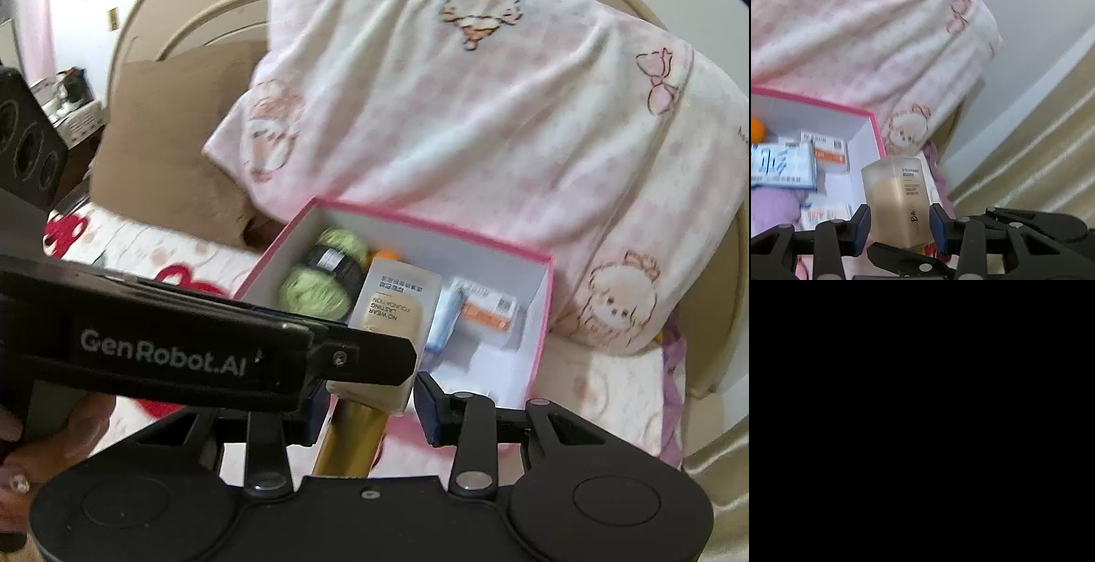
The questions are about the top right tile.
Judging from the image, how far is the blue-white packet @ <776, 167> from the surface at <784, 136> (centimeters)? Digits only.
8.2
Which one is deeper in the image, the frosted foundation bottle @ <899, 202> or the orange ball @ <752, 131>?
orange ball
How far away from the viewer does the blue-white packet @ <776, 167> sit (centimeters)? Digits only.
29.4
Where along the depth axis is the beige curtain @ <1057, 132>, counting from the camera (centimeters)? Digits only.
64.9
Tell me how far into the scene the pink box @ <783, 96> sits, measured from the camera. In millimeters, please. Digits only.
290
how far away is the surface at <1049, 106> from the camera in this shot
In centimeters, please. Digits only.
69.2
